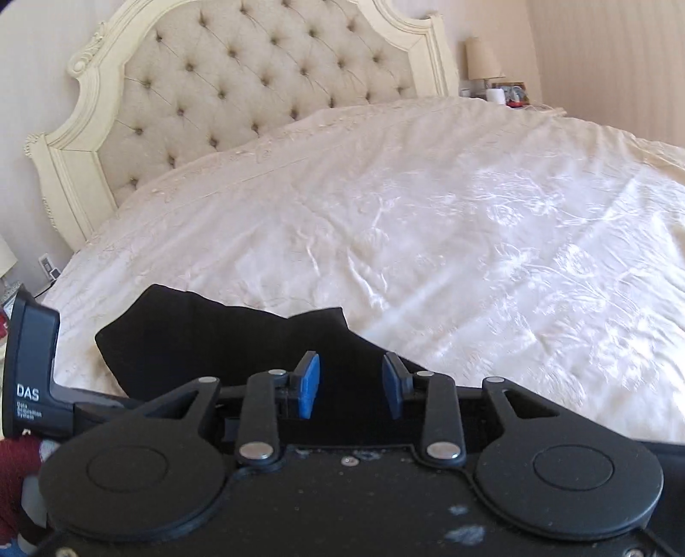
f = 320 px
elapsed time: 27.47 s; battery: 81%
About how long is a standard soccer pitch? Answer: A standard soccer pitch is about 105 meters long.
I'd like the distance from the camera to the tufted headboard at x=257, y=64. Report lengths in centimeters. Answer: 93.4 cm
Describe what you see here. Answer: A black gripper with blue-tipped jaws is in front of a bed with a shiny pale cover and a cream headboard, and a black cloth lies on the near side of the bed.
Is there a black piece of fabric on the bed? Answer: Yes, a black piece of fabric is lying on the bed.
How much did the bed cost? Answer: Can't tell from the photo.
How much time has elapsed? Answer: 27.47 s
